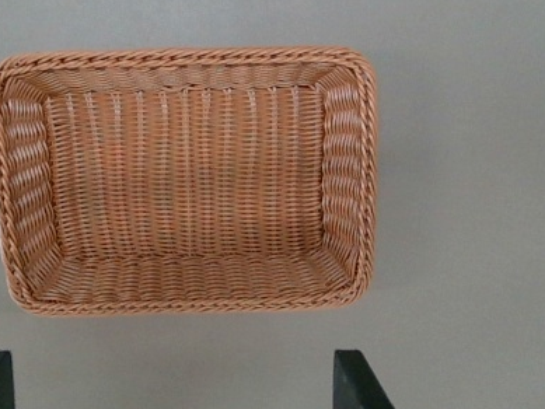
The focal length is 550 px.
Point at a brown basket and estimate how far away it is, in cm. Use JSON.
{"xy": [174, 179], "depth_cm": 54.3}
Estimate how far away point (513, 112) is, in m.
0.538
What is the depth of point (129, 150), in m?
0.537
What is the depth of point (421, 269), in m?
0.563
